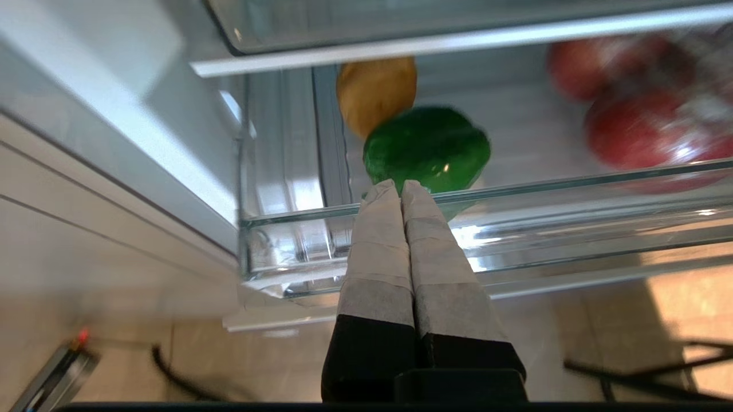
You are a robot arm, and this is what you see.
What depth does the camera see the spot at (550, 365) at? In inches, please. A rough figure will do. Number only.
39

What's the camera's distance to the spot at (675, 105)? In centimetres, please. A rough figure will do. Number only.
20

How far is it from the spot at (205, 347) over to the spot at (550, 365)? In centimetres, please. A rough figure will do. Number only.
93

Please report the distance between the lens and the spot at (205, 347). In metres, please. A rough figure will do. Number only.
1.00

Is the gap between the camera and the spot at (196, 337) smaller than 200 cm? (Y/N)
Y

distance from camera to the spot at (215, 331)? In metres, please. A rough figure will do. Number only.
1.02

